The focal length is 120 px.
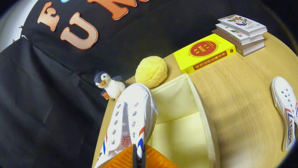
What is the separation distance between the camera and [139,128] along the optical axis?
0.454ft

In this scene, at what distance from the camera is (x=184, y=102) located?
0.955ft

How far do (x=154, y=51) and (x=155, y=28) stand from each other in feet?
0.628

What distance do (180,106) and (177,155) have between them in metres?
0.160

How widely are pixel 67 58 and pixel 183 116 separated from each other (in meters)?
1.017

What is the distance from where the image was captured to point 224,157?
0.172 m

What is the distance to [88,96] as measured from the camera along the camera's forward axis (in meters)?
0.958

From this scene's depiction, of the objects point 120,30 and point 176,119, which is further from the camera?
point 120,30

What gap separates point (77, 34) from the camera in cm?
65.6

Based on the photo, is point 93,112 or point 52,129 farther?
point 93,112

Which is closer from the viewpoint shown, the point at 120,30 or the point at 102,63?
the point at 120,30

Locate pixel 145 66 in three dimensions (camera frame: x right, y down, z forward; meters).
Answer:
(-0.013, -0.085, 0.491)

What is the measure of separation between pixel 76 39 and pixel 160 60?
67.0 cm

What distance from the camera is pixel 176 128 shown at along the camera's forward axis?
0.327 metres

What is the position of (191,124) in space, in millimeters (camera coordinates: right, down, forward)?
(128, 131, 303)

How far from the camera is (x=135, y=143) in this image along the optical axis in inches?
4.87

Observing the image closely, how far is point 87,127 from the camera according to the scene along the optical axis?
0.864 m
